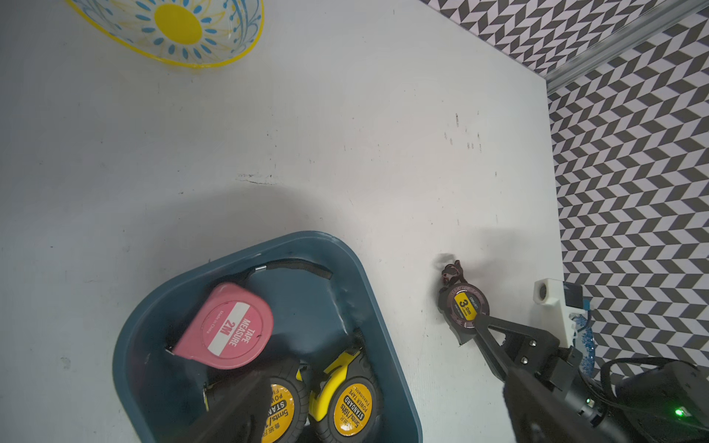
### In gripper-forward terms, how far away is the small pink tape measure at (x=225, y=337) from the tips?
7.7cm

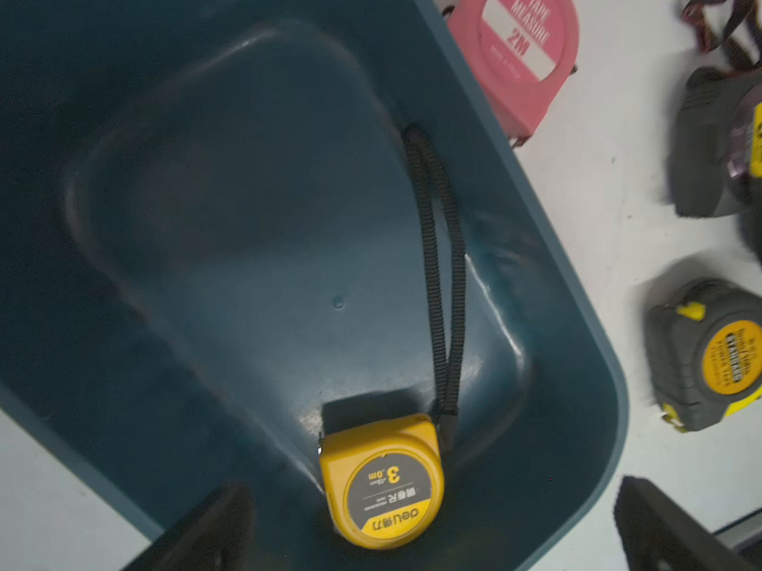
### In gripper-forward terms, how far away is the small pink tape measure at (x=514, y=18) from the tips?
14.4cm

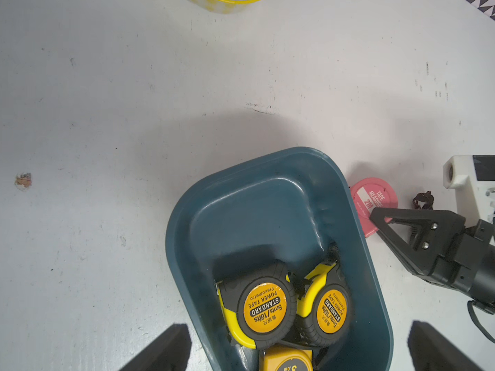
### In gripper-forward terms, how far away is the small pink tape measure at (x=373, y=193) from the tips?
20.2cm

